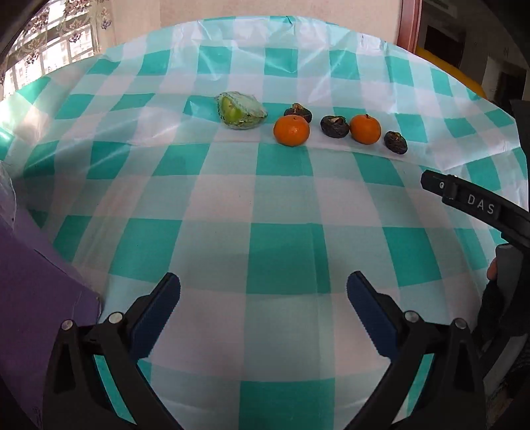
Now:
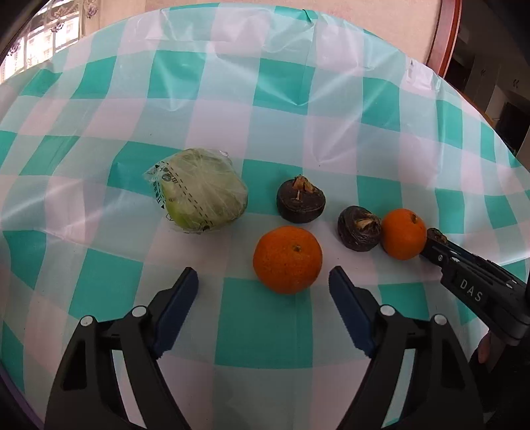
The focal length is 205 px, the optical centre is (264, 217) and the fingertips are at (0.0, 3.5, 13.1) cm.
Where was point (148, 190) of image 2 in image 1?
[208, 116]
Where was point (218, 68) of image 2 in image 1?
[240, 55]
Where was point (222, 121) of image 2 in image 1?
[247, 84]
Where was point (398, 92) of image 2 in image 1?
[355, 56]
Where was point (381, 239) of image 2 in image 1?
[351, 132]
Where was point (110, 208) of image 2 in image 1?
[185, 122]
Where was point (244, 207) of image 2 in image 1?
[266, 115]
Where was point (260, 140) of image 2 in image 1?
[271, 92]
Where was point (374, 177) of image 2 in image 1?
[346, 107]
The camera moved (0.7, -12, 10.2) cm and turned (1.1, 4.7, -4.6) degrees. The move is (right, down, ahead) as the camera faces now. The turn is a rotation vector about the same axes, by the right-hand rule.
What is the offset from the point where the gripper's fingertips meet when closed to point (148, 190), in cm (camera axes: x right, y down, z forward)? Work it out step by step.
Match in image 1: (208, 116)
Lens distortion: too large to triangulate
Depth ~ 14.7 cm
Right of the camera ~ -9.5 cm
Down from the camera ~ -2.3 cm
From the fingertips = (right, down, depth) - fingertips = (-9.5, -2.3, 14.7) - (0.0, 3.5, 13.1) = (-9.5, -5.8, 1.6) cm
Is that point where the fingertips would close? no
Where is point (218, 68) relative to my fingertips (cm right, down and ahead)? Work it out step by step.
Match in image 1: (240, 55)
Lens distortion: too large to triangulate
Depth ~ 16.1 cm
Right of the camera ~ -4.6 cm
Down from the camera ~ -15.0 cm
From the fingertips = (right, down, depth) - fingertips = (-4.6, -15.0, 16.1) - (0.0, 3.5, 13.1) = (-4.6, -18.5, 3.0) cm
Is that point where the fingertips would close? no
